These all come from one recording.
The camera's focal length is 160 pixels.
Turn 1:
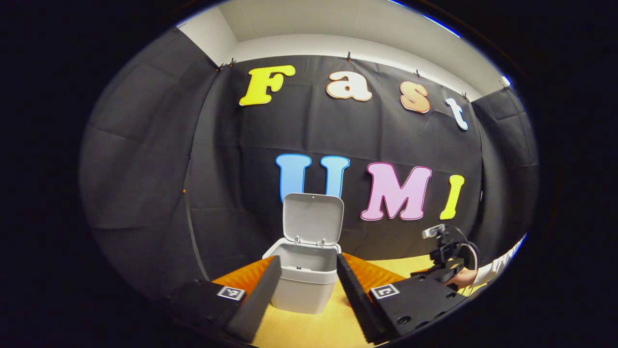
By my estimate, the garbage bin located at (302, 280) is 31.1 centimetres from the camera.
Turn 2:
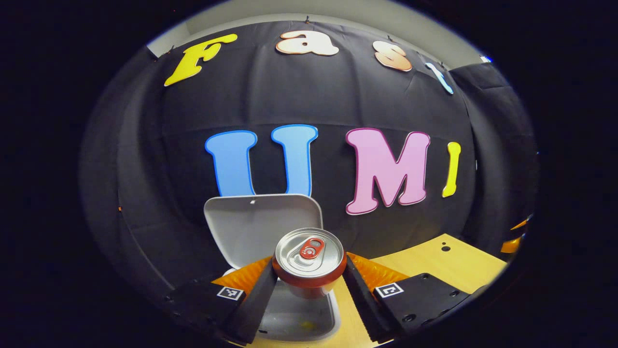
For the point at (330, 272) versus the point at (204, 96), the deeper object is the point at (204, 96).
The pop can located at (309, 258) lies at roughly 10.2 centimetres from the camera.
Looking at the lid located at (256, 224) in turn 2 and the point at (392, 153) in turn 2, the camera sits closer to the lid located at (256, 224) in turn 2.
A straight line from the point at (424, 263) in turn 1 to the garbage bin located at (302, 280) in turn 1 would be 83.7 centimetres long.
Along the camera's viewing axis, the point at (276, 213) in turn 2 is 21.7 centimetres out.
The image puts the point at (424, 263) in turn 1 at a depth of 61.3 centimetres.
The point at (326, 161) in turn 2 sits 45.0 centimetres from the camera.
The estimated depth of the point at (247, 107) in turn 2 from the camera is 38.8 centimetres.
